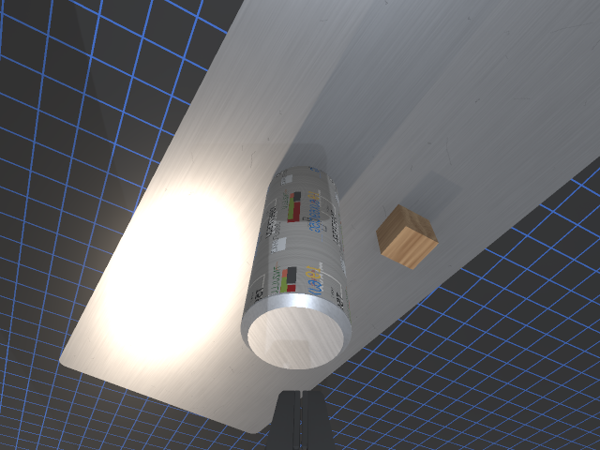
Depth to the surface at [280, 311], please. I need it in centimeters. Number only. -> 17.2
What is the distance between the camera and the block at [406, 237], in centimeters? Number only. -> 27.6
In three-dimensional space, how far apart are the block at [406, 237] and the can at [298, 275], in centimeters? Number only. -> 12.3
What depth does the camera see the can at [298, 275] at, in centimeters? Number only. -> 18.1
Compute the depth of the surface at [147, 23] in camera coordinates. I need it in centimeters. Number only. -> 23.0
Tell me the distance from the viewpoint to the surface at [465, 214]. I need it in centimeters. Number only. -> 29.8
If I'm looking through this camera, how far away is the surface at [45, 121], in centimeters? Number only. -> 26.7
